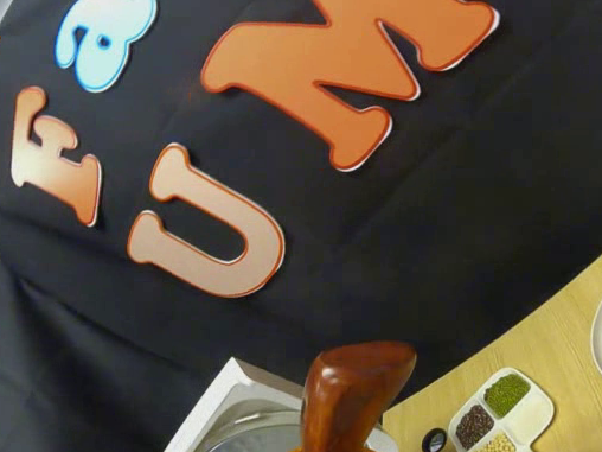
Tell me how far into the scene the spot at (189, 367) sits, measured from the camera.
32.9 inches

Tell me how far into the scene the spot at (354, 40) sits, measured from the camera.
18.9 inches

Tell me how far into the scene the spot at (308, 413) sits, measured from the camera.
3.9 inches

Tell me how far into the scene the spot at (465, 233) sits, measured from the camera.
22.9 inches

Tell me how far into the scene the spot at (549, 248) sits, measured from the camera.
22.2 inches

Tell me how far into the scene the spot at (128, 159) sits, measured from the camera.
24.4 inches

